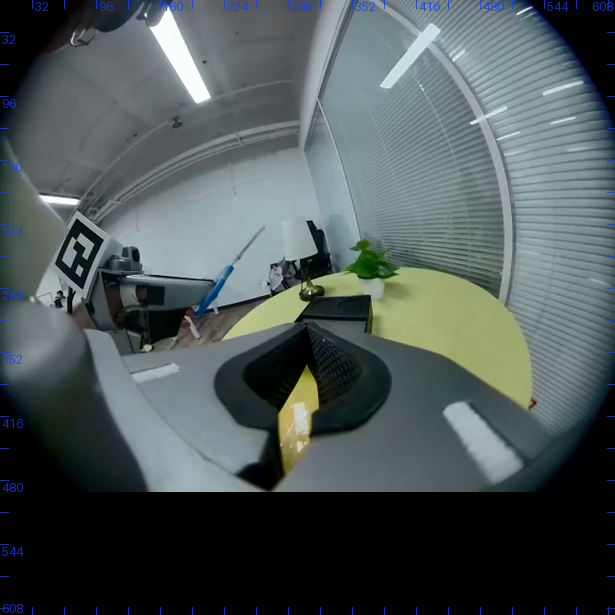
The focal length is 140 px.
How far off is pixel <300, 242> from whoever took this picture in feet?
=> Around 2.0 ft
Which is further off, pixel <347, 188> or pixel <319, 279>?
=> Pixel <347, 188>
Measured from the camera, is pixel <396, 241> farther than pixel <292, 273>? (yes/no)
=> No
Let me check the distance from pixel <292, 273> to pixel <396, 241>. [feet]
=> Around 5.7 ft
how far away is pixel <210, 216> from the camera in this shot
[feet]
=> Around 7.6 ft
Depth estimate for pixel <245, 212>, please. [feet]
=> Around 7.9 ft
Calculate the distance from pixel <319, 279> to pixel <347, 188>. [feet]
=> Around 2.9 ft
